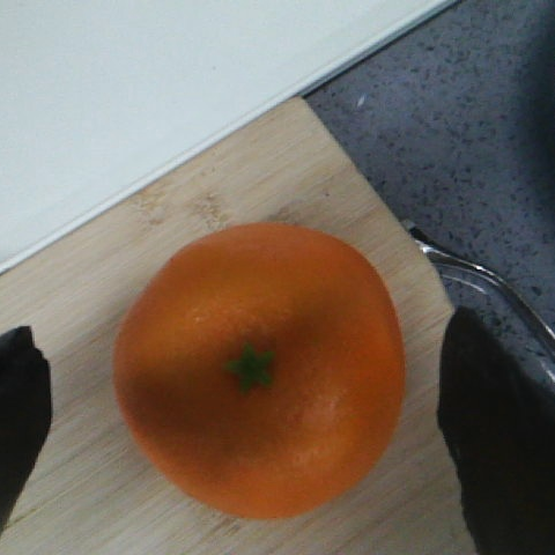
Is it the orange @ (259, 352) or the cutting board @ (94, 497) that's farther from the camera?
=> The cutting board sits farther back.
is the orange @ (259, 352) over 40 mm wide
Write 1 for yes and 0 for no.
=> 1
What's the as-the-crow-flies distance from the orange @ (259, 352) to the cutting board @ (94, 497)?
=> 8.7 cm or so.
